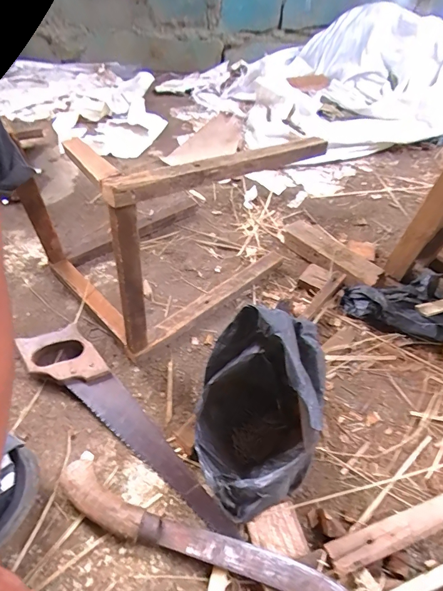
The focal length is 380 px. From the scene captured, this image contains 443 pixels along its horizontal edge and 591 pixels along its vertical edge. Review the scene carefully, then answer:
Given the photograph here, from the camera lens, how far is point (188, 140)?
42.83 inches

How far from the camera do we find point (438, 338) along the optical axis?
2.092ft

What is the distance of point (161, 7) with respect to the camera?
130.1 cm

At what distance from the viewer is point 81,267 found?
0.74 m

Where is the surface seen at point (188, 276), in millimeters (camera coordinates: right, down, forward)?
(-67, -38, 752)

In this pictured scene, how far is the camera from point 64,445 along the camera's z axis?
514 millimetres

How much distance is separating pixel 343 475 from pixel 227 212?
0.63m

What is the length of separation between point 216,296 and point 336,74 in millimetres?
1017

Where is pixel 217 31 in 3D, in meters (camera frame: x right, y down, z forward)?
(-0.014, -0.937, 1.343)

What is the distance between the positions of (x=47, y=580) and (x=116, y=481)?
11.6 cm

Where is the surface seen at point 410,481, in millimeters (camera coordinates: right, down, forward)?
(246, 242, 492)

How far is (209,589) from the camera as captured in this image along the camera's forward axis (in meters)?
0.41

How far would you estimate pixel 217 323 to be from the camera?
670 mm

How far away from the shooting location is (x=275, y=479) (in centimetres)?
39.6

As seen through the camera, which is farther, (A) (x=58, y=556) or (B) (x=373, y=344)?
(B) (x=373, y=344)

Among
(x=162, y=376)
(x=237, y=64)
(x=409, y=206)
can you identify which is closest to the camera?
(x=162, y=376)

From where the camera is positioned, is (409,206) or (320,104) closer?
(409,206)

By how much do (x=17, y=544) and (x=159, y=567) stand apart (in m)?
0.17

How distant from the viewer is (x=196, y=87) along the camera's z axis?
132.6 cm

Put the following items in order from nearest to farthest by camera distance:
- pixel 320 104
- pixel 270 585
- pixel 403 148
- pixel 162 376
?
pixel 270 585 → pixel 162 376 → pixel 403 148 → pixel 320 104

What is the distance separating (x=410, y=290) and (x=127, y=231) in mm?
509

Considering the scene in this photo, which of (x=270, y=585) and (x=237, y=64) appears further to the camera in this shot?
(x=237, y=64)

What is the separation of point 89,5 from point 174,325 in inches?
54.22
